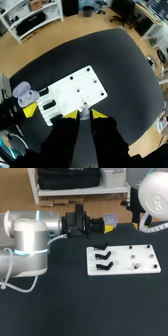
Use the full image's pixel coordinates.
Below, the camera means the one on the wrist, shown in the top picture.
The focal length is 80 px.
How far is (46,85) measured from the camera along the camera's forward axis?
32.9 cm

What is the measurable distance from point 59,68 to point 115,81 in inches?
10.44

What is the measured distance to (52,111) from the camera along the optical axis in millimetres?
303

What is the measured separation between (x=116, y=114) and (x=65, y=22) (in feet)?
6.46

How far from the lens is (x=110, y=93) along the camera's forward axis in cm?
32.9

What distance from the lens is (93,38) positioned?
0.39 m

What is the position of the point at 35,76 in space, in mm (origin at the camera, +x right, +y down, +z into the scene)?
(-242, -34, 336)

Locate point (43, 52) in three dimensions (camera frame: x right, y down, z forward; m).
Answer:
(-0.722, -0.557, 1.193)

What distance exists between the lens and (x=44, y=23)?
3.915 ft

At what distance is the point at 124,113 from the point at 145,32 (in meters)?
2.07

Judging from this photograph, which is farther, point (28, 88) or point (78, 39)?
point (78, 39)

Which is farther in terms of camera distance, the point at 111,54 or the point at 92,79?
the point at 111,54

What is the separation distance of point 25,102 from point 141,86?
476mm

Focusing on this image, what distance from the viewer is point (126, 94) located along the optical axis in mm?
329

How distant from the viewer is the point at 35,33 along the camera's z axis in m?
1.29

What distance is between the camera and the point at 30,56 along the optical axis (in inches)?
46.28

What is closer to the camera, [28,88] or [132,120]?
[28,88]
